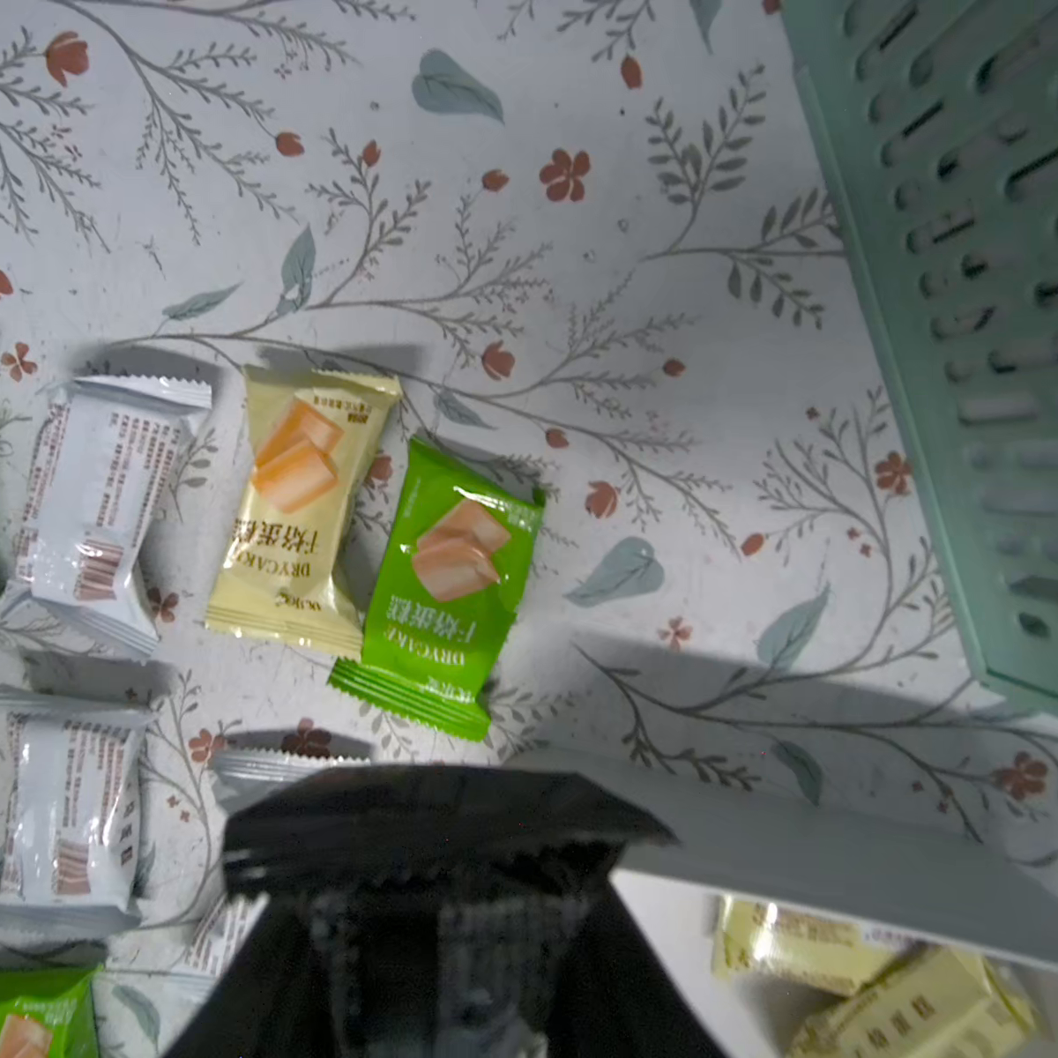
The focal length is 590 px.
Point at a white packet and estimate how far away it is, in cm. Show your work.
Position in the image: (121, 424)
Edges: (77, 629), (134, 376)
Apparent span = √((134 − 77)² + (629 − 376)²) = 259 px
Actual span ≈ 8.0 cm
Distance from the camera = focal length × actual span / apparent span = 590 × 8.0 / 259 = 18.2 cm
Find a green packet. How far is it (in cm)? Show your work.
Position in the image: (462, 538)
Edges: (404, 716), (486, 479)
Apparent span = √((486 − 404)² + (716 − 479)²) = 251 px
Actual span ≈ 7.7 cm
Distance from the camera = focal length × actual span / apparent span = 590 × 7.7 / 251 = 18.1 cm
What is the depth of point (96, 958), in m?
0.22
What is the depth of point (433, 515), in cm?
18.9
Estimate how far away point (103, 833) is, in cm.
19.9
